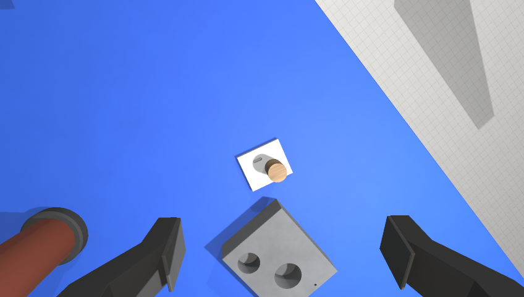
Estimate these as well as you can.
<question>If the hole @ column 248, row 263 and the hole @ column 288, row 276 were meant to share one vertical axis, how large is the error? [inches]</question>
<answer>about 3 inches</answer>
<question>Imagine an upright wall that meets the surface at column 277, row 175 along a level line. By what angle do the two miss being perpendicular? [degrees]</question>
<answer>about 0 degrees</answer>
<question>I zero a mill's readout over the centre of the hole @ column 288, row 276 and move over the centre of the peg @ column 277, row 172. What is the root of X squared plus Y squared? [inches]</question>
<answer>about 7 inches</answer>
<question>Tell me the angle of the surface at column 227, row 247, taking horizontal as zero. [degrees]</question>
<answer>about 90 degrees</answer>
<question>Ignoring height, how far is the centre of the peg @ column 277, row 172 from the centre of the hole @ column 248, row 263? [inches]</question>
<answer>about 6 inches</answer>
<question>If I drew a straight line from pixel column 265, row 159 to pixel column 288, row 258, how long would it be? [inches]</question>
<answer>about 6 inches</answer>
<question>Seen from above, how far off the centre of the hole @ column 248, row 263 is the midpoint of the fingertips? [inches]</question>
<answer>about 7 inches</answer>
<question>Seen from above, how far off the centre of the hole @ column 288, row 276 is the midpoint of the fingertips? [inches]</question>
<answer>about 9 inches</answer>
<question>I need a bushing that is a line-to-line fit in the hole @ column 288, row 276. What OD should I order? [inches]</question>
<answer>about 2 inches</answer>
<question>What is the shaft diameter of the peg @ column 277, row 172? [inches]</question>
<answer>about 1 inch</answer>
